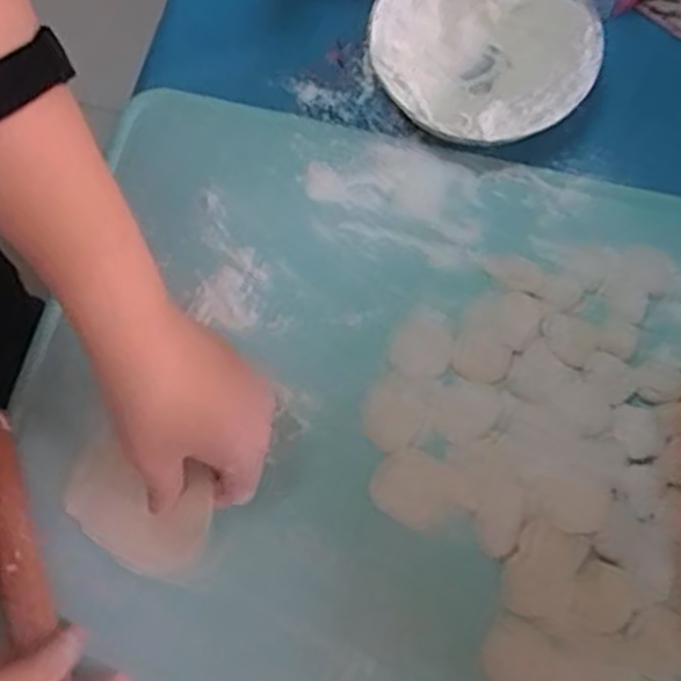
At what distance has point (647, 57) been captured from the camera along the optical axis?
1.813ft

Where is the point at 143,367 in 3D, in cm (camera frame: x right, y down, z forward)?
(-9.3, 1.2, 40.6)

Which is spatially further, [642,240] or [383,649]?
[642,240]

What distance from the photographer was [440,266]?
520 millimetres

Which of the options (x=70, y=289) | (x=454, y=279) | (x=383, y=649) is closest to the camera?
(x=70, y=289)

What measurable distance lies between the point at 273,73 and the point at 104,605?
13.55 inches

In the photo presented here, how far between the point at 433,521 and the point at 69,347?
0.234m

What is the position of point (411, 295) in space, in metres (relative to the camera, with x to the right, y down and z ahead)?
(0.043, -0.028, 0.516)

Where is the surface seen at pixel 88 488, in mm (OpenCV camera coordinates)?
(-141, 82, 490)

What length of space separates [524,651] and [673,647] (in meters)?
0.079

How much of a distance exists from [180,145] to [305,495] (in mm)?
238

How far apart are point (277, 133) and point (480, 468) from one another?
0.816 ft

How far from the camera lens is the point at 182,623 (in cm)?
47.6

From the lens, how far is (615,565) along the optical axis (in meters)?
0.464

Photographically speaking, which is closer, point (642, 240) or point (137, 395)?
point (137, 395)

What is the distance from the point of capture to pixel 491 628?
466mm

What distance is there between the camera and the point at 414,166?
1.772 ft

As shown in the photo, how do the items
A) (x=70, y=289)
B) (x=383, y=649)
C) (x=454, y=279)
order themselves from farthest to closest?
(x=454, y=279) > (x=383, y=649) > (x=70, y=289)

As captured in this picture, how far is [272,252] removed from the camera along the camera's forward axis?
0.526 metres

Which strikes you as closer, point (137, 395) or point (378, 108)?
point (137, 395)

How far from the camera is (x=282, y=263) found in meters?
0.525

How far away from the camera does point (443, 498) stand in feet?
1.588

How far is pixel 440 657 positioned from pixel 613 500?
0.413ft
